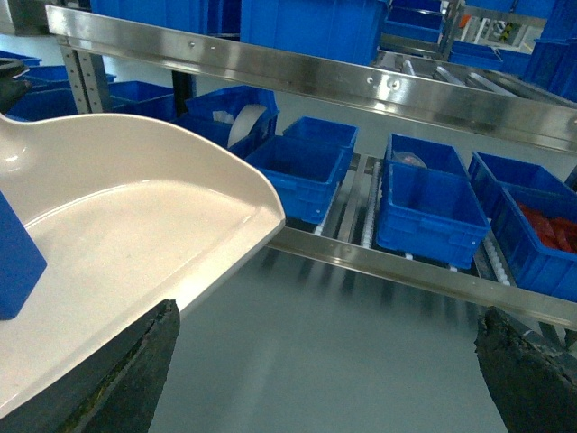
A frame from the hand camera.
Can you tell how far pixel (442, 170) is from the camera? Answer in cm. 184.3cm
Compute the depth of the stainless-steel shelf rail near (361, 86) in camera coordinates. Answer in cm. 83.0cm
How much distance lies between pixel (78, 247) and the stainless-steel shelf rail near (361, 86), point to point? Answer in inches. 28.8in
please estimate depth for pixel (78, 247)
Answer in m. 0.255m
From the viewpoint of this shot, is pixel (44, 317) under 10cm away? no
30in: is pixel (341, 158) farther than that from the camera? yes
